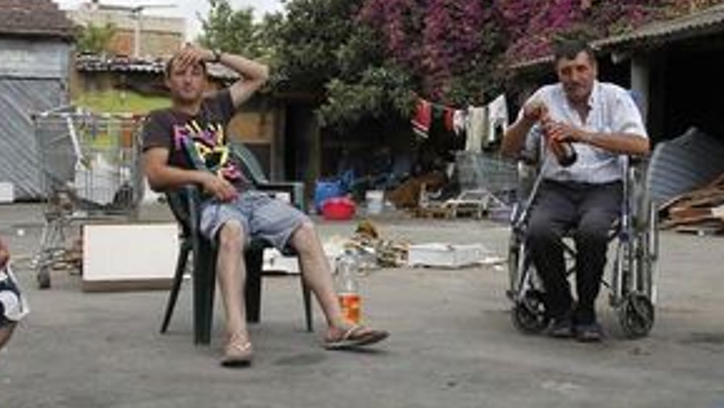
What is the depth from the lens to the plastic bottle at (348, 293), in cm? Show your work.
Opposite edges: (343, 254), (354, 325)
Physical size across the view ~ 34.1 cm
Apparent size = sqrt((354 - 343)**2 + (325 - 254)**2) = 72 px
Focal length ~ 1110 px
Distance = focal length * physical size / apparent size = 1110 * 34.1 / 72 = 525.7 cm
